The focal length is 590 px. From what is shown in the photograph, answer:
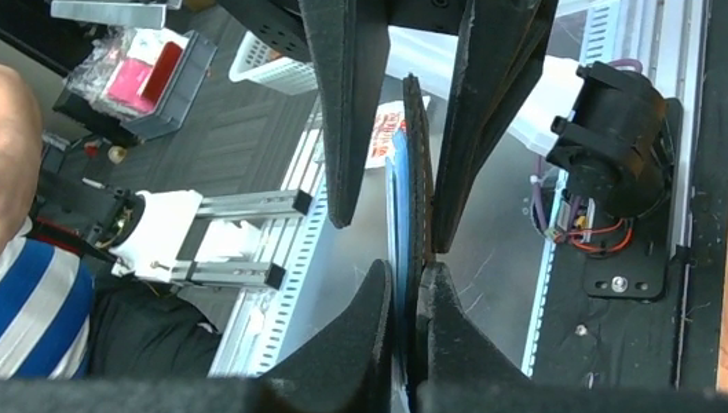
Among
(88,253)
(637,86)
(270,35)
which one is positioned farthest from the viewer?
(88,253)

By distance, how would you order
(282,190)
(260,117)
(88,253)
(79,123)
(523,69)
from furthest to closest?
(79,123) → (260,117) → (88,253) → (282,190) → (523,69)

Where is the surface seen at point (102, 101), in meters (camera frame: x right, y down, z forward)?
(-1.423, -0.582, 3.444)

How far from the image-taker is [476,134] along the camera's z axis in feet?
0.525

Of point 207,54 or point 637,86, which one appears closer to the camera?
point 637,86

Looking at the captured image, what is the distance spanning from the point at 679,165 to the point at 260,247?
1.895 ft

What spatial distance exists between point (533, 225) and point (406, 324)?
50.3 cm

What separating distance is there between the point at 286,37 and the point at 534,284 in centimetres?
31.0

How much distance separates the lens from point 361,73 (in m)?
0.166

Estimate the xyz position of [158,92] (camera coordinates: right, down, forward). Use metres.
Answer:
(-1.136, -0.640, 3.478)

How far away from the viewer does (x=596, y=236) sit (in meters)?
0.513

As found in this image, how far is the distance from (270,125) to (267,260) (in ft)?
6.585

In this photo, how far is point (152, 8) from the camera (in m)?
0.535

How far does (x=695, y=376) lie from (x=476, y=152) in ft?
1.214

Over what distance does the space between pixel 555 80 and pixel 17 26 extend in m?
4.073

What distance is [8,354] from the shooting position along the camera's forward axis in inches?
36.57

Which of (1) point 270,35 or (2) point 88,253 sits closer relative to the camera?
(1) point 270,35

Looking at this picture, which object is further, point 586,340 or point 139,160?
point 139,160

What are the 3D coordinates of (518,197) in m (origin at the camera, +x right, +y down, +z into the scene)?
(0.162, -0.009, 0.605)

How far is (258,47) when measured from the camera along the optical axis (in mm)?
1017

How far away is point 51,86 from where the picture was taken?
393.6 centimetres

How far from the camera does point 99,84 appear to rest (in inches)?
135.71

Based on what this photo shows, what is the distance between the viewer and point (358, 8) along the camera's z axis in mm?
152
